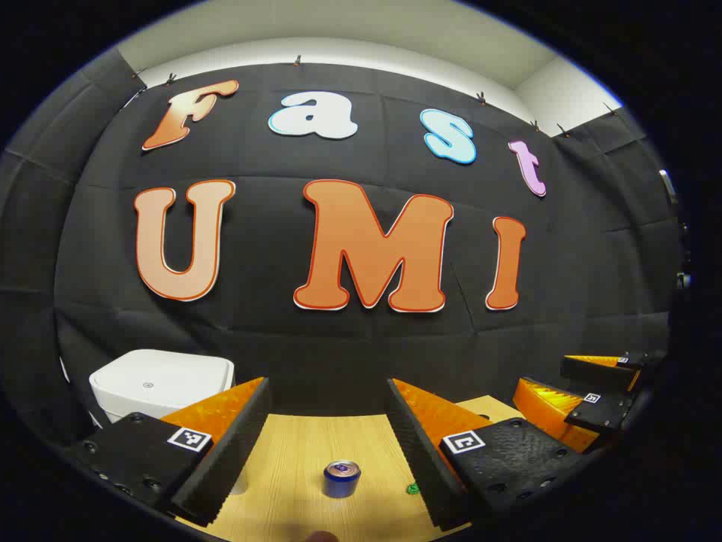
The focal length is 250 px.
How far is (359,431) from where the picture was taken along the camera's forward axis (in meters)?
0.528

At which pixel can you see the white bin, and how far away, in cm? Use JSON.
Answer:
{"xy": [159, 384], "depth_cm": 22.1}

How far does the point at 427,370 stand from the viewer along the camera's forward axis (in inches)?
22.94

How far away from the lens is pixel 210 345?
466 millimetres

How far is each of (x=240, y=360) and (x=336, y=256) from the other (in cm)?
36.4

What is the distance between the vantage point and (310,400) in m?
0.543

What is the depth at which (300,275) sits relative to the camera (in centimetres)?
48.8

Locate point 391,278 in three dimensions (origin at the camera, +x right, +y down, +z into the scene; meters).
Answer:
(0.068, 0.020, 0.528)

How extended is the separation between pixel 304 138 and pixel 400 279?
1.496 feet

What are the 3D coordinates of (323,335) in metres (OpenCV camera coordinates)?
(-0.081, 0.163, 0.513)

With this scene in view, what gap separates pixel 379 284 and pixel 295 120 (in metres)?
0.527

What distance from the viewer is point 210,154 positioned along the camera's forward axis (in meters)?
0.459

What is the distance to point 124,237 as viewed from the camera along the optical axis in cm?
39.6

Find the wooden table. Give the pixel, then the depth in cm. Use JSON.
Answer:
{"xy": [298, 445], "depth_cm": 43.7}

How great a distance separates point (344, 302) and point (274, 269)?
0.558 feet

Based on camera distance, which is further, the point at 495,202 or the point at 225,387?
the point at 495,202

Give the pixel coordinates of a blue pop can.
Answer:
(341, 478)

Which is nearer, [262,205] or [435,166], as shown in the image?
[262,205]

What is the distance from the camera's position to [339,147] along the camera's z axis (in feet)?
1.703

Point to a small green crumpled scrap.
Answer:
(411, 488)
